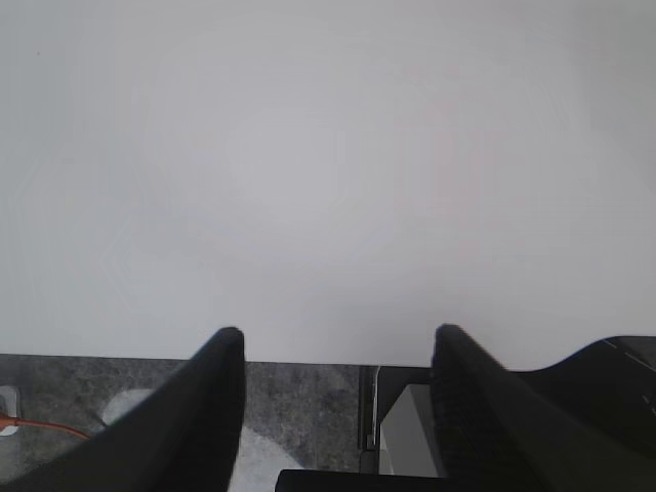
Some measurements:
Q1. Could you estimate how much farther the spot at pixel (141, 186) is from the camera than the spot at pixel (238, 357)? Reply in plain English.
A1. My estimate is 8.8 inches.

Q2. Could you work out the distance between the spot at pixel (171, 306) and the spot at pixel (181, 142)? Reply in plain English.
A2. Close to 4.2 inches.

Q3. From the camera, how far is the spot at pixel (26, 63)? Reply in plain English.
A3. About 13.3 inches from the camera.

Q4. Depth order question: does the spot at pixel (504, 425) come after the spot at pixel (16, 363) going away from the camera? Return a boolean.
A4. False

